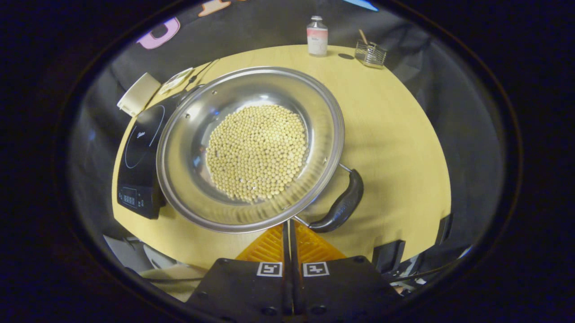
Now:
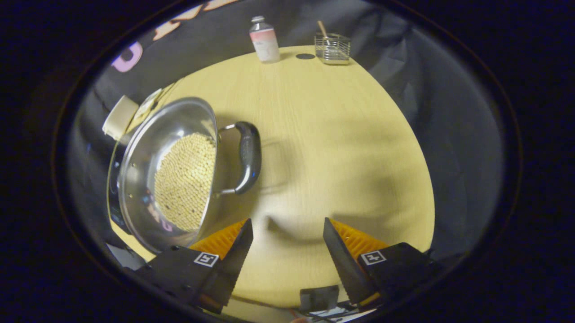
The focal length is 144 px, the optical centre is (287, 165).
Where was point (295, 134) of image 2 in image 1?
[359, 113]
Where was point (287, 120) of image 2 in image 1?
[351, 103]
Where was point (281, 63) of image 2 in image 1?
[327, 58]
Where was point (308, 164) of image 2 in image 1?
[373, 134]
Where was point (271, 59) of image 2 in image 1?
[320, 53]
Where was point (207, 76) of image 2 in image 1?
[252, 58]
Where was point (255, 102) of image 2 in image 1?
hidden
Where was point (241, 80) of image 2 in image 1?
[297, 67]
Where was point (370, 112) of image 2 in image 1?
[402, 107]
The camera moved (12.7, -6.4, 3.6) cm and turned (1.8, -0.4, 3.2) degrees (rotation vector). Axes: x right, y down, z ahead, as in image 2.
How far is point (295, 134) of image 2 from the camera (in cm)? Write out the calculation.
Same point in image 1: (359, 113)
Lens distortion: too large to triangulate
Estimated depth ≈ 21.1 cm
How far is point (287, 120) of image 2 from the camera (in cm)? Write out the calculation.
Same point in image 1: (351, 103)
Lens distortion: too large to triangulate
Estimated depth ≈ 22.2 cm
